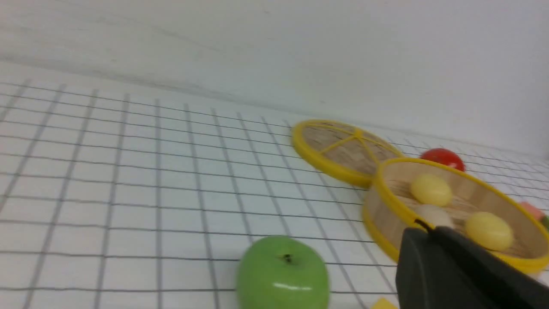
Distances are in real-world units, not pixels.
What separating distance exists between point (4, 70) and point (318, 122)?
0.510 m

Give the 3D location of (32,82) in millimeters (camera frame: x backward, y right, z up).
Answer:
(-586, -367, 116)

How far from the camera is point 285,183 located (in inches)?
21.43

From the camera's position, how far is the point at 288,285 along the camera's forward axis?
0.965ft

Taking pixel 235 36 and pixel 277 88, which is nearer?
pixel 235 36

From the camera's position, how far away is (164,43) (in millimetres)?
655

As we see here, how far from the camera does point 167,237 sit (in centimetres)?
38.7

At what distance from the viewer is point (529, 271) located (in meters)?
0.406

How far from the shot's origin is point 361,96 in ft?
2.606

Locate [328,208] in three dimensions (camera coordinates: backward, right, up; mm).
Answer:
(-519, 70, -66)

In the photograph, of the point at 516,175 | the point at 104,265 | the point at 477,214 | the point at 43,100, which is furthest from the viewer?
the point at 516,175

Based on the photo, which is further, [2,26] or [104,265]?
[2,26]

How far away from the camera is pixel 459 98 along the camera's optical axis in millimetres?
848

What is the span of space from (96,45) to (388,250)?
544 mm

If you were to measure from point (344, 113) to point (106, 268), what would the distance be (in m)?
0.585

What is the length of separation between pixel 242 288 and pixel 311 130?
41.5cm

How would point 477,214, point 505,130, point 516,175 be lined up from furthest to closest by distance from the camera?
point 505,130, point 516,175, point 477,214

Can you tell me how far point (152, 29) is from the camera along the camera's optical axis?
639 mm

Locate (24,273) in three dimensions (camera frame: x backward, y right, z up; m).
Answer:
(-0.307, -0.199, -0.090)

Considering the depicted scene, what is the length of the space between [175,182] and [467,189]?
0.412 m

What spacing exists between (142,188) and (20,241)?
13.3 cm

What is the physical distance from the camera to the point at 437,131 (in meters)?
0.885

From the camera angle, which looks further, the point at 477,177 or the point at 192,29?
the point at 477,177
